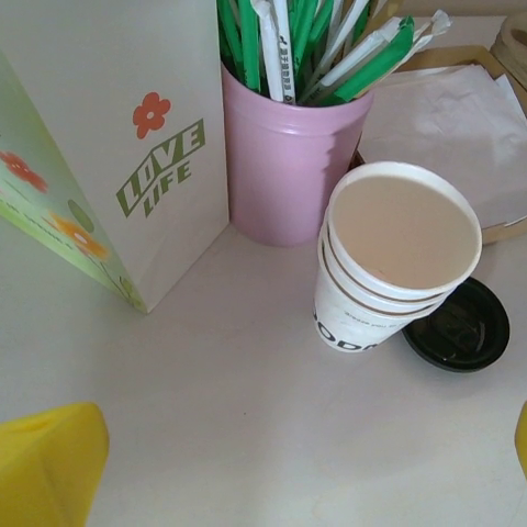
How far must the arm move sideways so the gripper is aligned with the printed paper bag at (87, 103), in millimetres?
left: 93

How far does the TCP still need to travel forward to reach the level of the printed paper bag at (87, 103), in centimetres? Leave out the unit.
12.0

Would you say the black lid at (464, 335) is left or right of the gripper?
right

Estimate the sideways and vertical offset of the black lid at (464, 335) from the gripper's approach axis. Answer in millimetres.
right: 132, then down: 139

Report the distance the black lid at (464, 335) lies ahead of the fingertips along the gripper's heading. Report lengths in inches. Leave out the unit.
9.1

